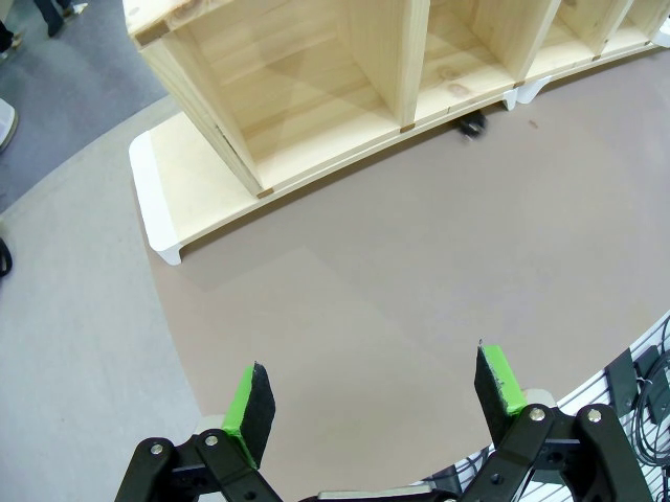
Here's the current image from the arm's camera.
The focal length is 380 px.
How far away does point (x=91, y=461) sit from the point where this was shot?
Point (x=91, y=461) sits about 123.3 cm away.
Based on this photo, what's the distance between point (x=102, y=470) and point (x=91, y=461)?
About 6.5 cm, straight-line.
From point (x=551, y=265), how far is point (x=562, y=334)?
9.3 cm or so.
Point (x=567, y=22) and point (x=102, y=470): which is further from the camera?
That would be point (x=102, y=470).
How far back from the lens is point (x=555, y=333)?
43.0 cm or so.
the depth at point (x=562, y=334)?
The camera is 42.8 cm from point (x=562, y=334).
Say the depth of point (x=319, y=27).
Around 45.0 cm.
